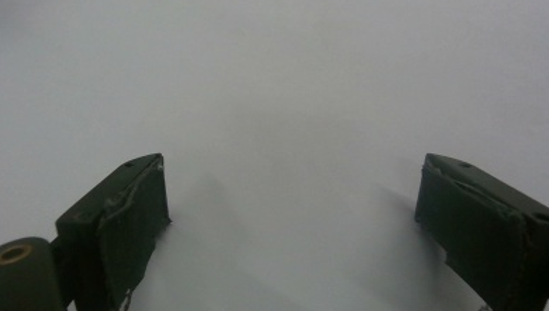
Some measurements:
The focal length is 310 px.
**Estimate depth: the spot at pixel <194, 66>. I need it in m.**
0.152 meters

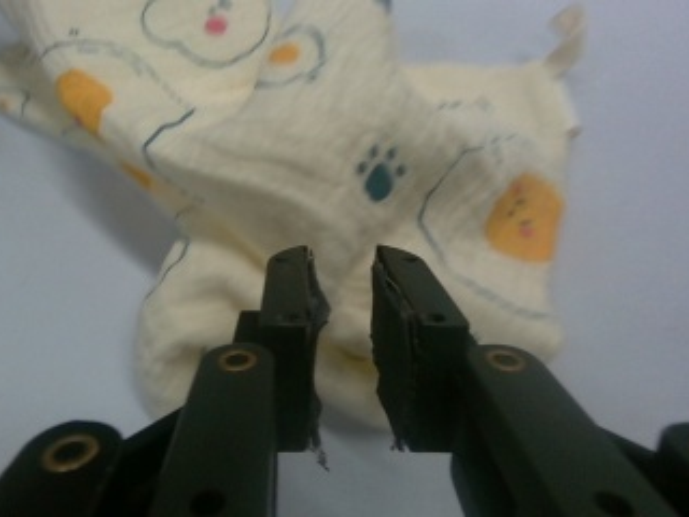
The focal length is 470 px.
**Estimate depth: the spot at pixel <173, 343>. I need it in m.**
0.131 meters

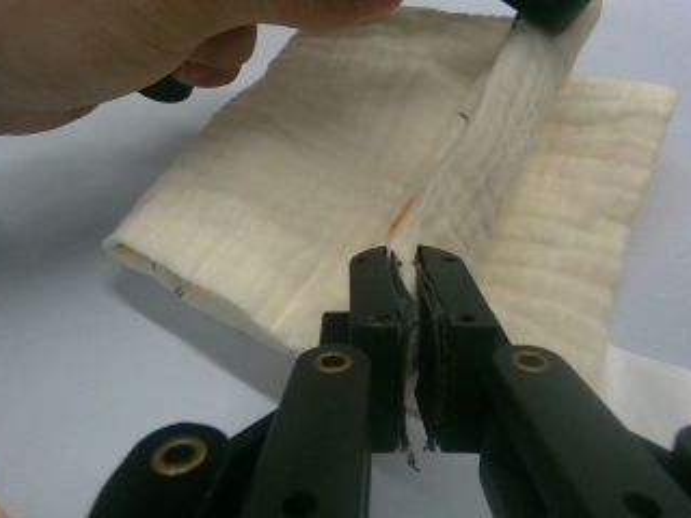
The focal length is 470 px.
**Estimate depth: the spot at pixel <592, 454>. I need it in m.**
0.051 meters

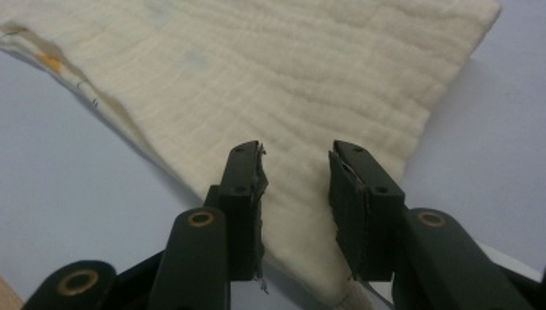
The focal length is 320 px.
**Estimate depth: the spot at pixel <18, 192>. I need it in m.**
0.131 meters

